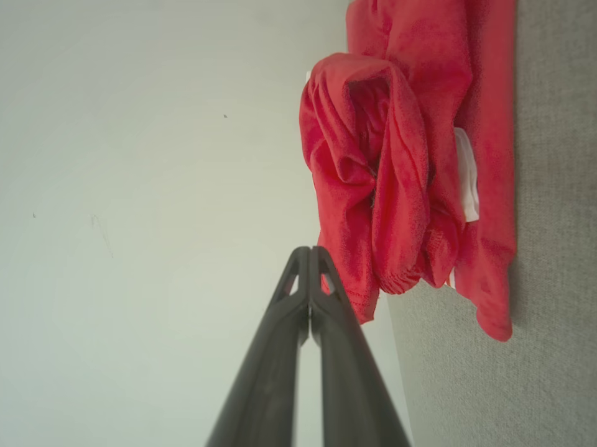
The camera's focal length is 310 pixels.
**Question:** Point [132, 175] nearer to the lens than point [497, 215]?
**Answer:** Nope.

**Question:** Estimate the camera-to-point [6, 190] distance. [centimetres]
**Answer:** 57.1 centimeters.

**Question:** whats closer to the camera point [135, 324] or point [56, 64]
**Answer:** Point [56, 64].

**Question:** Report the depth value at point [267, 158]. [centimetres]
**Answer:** 56.7 centimeters.

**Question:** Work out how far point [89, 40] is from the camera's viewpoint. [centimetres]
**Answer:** 51.1 centimeters.

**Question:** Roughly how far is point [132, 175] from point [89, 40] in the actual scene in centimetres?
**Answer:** 22.8 centimeters.

